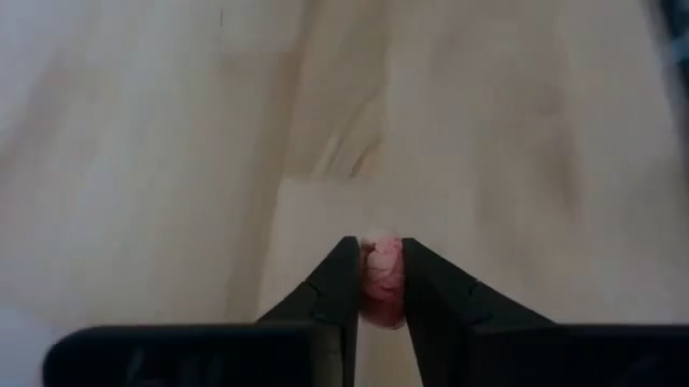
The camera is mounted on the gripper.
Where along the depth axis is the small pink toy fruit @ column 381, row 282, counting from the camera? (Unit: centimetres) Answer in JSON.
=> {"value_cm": 9.5}
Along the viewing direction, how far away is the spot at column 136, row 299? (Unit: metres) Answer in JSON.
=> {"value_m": 0.150}
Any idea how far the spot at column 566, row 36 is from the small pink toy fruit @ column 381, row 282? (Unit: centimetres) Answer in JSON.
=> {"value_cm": 20.9}
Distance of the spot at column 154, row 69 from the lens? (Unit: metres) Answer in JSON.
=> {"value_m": 0.197}
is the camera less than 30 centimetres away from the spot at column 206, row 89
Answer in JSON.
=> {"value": true}
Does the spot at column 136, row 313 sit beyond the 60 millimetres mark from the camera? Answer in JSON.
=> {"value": true}
